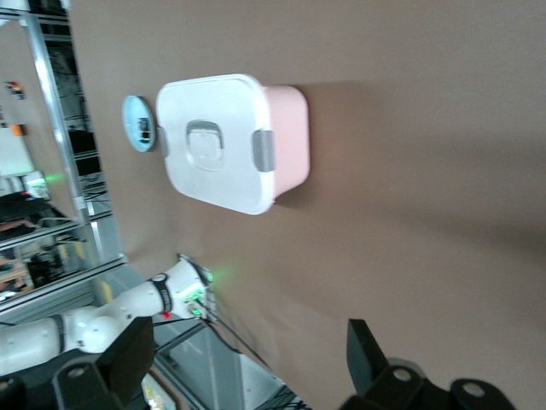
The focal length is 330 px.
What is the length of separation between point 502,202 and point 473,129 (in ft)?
0.351

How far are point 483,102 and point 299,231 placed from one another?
0.418 metres

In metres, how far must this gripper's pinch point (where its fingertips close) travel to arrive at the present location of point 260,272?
0.719

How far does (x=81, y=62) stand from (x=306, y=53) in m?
1.157

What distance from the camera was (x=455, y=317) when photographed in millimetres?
537

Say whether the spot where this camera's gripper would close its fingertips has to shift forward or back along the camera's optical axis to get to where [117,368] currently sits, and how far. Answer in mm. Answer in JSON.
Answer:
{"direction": "back", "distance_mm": 48}

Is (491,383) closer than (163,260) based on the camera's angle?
Yes

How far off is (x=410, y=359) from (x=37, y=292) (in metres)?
1.519

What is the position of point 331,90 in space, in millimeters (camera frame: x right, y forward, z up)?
(99, 581, 205)

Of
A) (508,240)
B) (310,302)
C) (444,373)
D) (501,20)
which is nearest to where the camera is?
(501,20)

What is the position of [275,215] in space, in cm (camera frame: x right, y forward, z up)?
(0.0, 77.5, -2.2)

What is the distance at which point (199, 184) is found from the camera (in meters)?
0.685

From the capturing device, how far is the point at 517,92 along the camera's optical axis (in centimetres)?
40.5

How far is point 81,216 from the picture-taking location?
6.803 ft

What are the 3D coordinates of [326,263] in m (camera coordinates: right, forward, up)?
(0.109, 0.703, -0.121)

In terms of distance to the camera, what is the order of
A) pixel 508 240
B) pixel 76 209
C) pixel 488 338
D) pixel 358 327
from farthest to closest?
pixel 76 209 → pixel 488 338 → pixel 508 240 → pixel 358 327

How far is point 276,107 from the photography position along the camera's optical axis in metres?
0.543

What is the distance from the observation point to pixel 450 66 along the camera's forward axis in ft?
1.464

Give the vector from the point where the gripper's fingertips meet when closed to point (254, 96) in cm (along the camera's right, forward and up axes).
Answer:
(-2.1, 34.0, 22.7)

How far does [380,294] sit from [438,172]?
25.9 centimetres

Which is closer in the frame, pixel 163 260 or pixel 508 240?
pixel 508 240

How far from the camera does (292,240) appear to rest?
0.756 metres

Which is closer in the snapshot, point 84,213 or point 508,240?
point 508,240

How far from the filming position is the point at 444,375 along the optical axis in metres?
0.579

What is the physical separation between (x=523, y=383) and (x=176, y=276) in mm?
928

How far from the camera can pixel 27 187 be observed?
238.8 cm

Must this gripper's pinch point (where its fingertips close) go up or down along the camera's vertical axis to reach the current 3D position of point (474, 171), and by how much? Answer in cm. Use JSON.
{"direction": "up", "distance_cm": 10.9}
